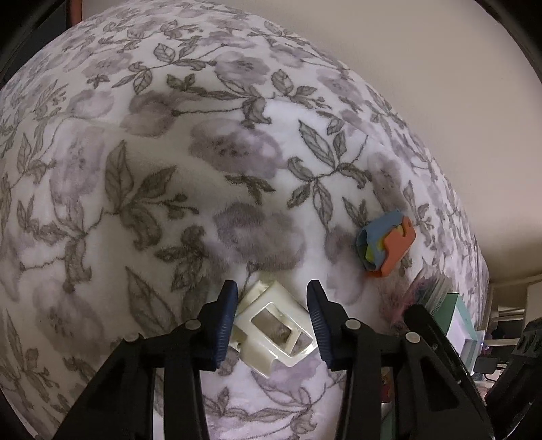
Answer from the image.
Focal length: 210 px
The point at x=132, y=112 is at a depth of 5.0 in.
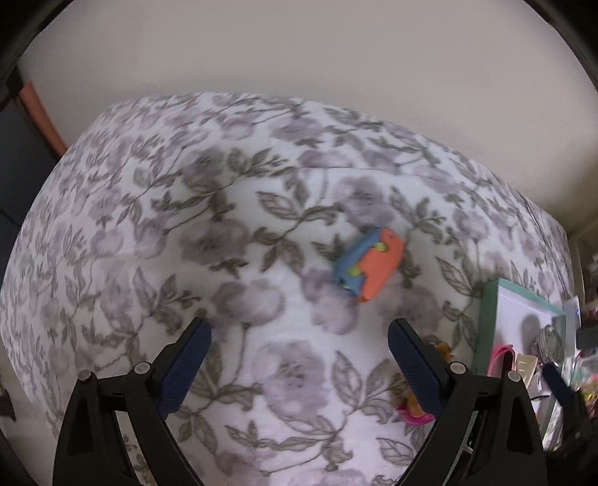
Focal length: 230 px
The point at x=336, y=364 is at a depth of 7.2 in.
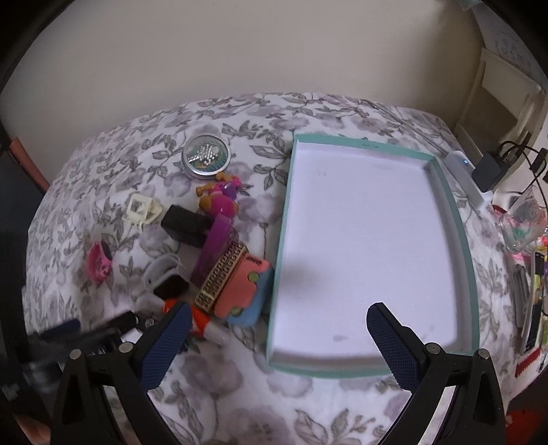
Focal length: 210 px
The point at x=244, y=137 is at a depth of 12.8 in.
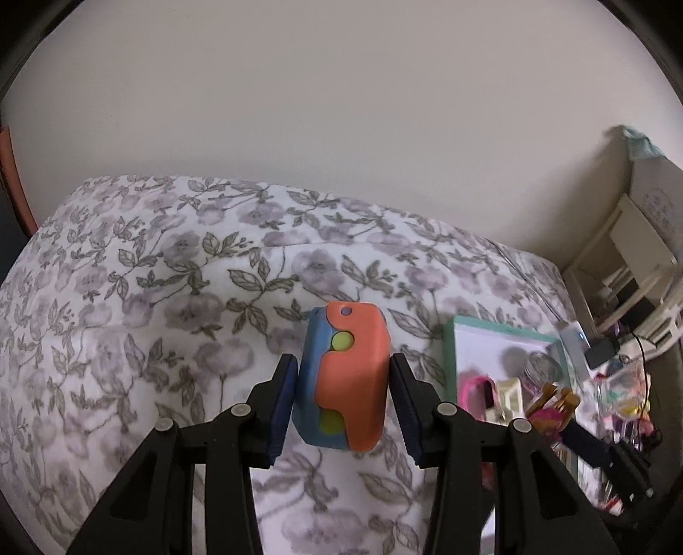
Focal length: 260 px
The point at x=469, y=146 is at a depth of 14.2 in.
